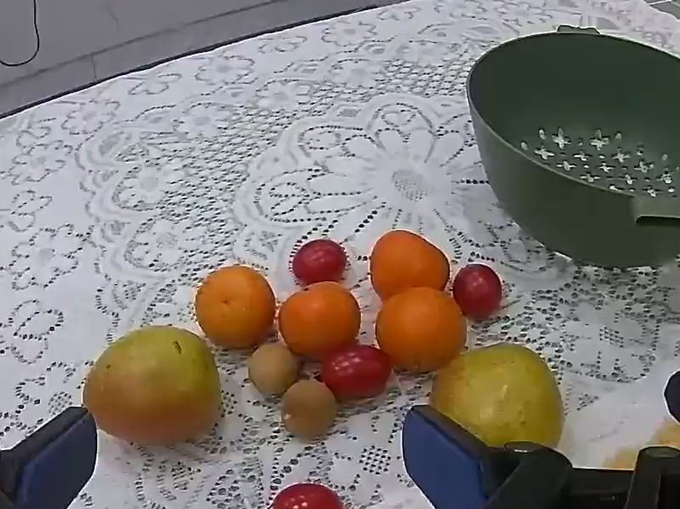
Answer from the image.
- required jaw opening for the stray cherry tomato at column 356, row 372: 3.6 centimeters.
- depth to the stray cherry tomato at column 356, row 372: 31.6 centimeters.
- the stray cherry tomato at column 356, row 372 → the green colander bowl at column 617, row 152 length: 29.4 centimeters.
